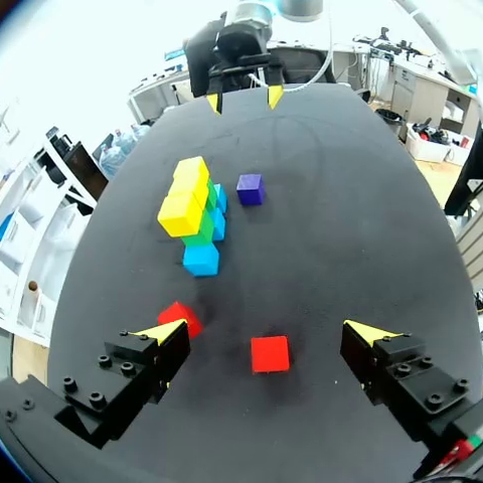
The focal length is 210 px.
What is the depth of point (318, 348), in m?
0.183
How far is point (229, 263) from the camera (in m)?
0.248
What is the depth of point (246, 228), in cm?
27.2
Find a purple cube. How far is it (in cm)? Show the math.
Location: (251, 189)
Endpoints: (250, 174), (250, 205)
Span in pixels = 205 - 174 = 31 px
Physical span ≈ 4.3 cm
Distance from the camera = focal length · physical span / span in pixels = 210 · 4.3 / 31 = 29.1 cm
